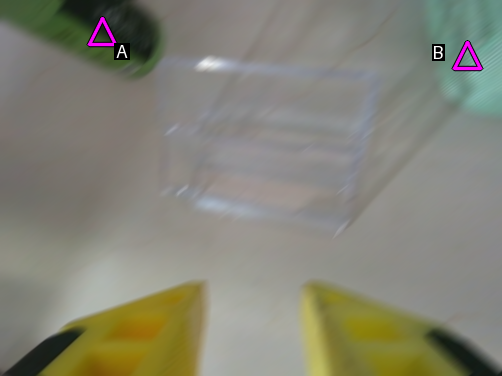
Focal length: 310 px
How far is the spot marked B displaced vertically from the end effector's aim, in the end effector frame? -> Up by 2.5 inches
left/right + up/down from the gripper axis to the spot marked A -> Left by 3.2 inches, up by 2.9 inches
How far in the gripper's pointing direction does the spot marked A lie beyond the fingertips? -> 4.6 inches
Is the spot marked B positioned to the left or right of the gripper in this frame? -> Right
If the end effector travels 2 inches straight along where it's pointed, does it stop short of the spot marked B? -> Yes
